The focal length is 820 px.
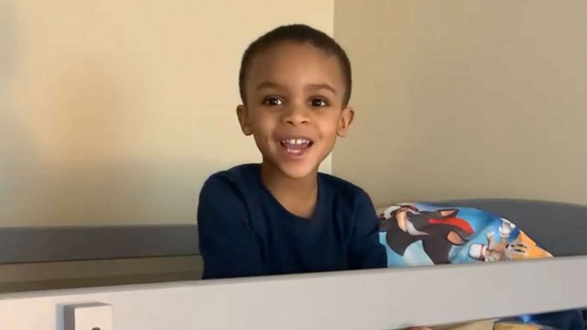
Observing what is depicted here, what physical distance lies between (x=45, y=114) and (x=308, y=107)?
648 millimetres

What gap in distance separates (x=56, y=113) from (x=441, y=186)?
0.66m

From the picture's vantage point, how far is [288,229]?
2.94 ft

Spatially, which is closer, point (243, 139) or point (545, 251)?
point (545, 251)

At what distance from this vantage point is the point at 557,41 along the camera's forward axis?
3.98ft

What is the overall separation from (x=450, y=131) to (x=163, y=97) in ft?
1.67

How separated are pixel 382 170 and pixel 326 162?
0.52 feet

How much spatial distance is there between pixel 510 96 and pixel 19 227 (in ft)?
2.53

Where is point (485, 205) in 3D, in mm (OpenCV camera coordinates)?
(282, 60, 1204)

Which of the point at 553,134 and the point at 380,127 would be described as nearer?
the point at 553,134

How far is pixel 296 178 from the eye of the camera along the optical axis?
89 cm

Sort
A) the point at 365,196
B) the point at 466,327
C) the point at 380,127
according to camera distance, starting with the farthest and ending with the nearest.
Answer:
the point at 380,127
the point at 365,196
the point at 466,327

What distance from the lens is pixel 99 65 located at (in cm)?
139

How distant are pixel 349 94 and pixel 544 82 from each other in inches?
17.7

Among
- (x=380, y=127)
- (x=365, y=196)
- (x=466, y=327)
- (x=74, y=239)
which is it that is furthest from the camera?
(x=380, y=127)

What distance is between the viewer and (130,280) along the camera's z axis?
1303mm

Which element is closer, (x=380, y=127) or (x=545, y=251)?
(x=545, y=251)

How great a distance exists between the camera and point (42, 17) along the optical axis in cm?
133

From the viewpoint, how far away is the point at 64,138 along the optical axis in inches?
53.4

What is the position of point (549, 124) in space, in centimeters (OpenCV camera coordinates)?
(38, -6, 122)

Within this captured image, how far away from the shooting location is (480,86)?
4.39 feet

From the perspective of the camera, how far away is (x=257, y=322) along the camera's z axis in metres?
0.60

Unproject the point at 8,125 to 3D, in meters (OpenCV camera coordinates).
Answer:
(-0.45, -0.06, 1.30)
